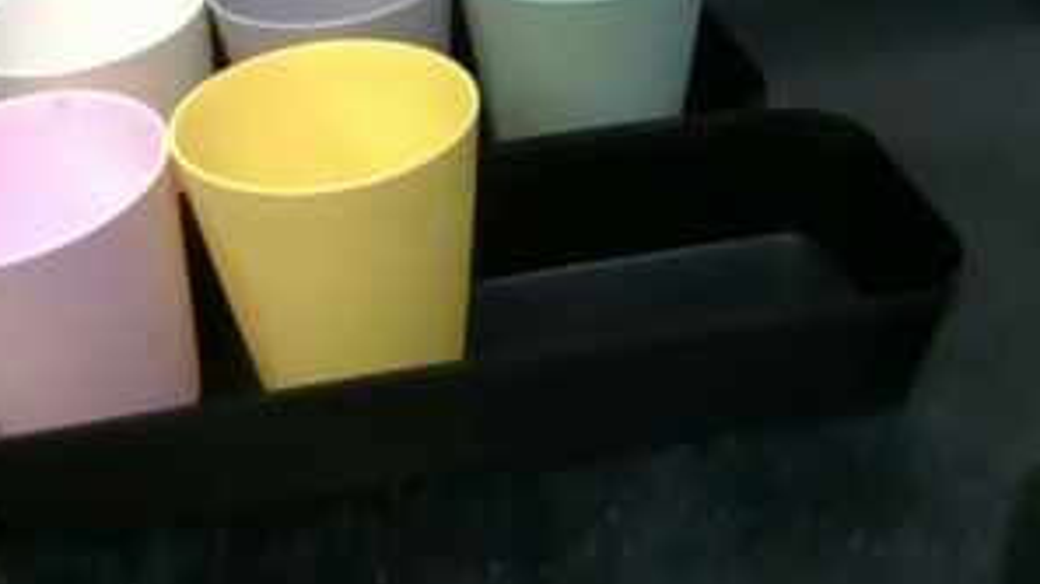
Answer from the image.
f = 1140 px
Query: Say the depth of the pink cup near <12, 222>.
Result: 0.309 m
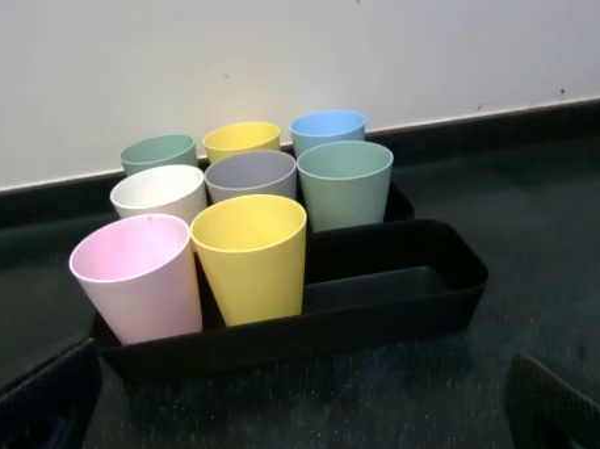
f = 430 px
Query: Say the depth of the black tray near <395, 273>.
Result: 0.360 m
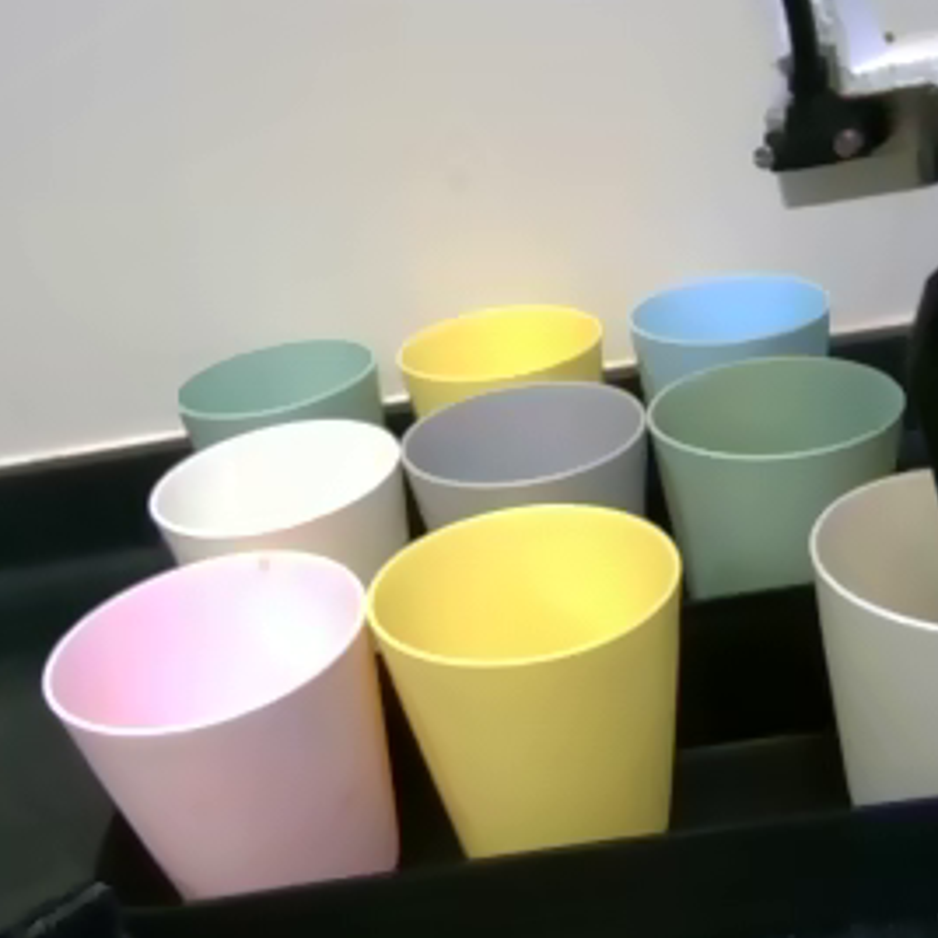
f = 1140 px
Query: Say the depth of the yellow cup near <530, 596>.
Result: 0.315 m
